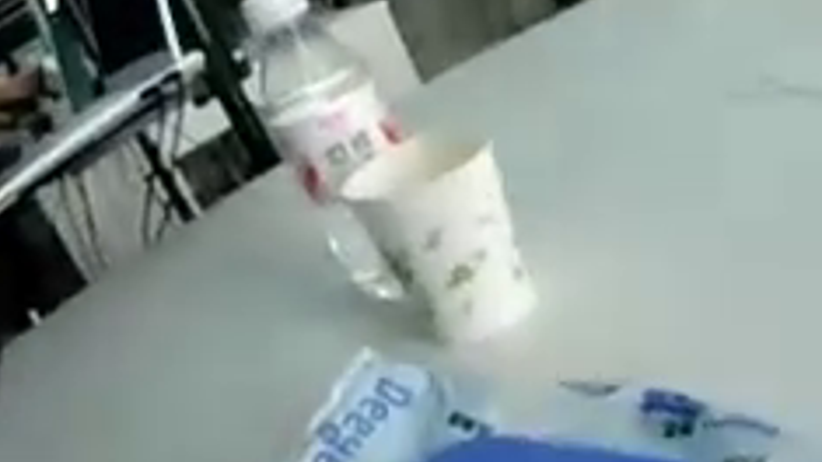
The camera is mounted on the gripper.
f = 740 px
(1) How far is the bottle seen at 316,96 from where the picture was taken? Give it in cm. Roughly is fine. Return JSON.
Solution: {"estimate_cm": 35}
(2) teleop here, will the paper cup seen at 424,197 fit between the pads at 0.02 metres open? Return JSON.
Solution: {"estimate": false}
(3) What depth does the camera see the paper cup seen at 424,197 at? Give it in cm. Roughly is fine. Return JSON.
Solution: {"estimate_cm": 29}
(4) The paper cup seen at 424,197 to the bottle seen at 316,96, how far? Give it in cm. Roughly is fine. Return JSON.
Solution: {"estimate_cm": 10}
